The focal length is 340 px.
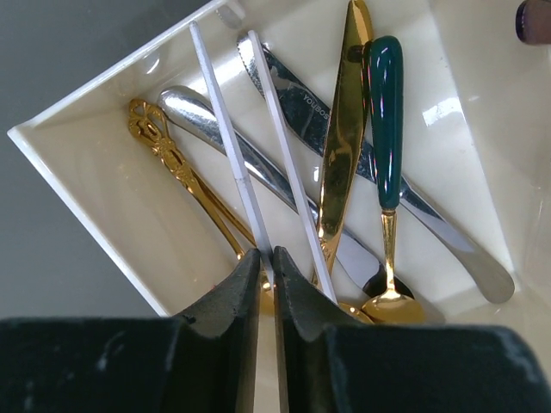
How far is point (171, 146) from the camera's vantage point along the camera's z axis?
0.177 m

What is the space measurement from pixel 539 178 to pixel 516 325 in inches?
4.30

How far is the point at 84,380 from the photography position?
0.030 meters

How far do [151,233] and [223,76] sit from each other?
0.085 meters

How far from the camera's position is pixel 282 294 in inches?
3.70

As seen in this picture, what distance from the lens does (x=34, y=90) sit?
0.175 metres

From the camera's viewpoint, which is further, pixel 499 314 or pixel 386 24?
pixel 499 314

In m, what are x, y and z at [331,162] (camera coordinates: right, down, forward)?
(0.030, -0.025, 0.179)

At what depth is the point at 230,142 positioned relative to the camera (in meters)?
0.141

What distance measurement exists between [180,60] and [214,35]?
21mm

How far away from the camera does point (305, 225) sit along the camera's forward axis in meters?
0.186

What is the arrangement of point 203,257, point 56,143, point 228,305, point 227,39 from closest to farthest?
point 228,305, point 56,143, point 227,39, point 203,257

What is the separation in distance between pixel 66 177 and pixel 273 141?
0.324 feet

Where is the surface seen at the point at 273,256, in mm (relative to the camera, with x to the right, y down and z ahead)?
(-1, 20, 144)

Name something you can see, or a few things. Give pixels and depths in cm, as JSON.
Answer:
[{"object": "teal-handled gold spoon", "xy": [383, 120], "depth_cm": 16.5}, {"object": "silver knife", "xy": [293, 103], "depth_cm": 17.0}, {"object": "ornate gold spoon", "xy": [173, 159], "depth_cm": 17.9}, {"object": "cream tray", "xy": [86, 181], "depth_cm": 12.8}, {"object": "pale chopstick", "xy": [228, 138], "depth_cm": 14.1}, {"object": "gold knife", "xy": [344, 129], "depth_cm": 17.2}]

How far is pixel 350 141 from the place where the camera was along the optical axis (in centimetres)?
17.5

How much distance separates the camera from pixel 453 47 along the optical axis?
15.9 cm

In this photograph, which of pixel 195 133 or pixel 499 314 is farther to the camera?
pixel 499 314
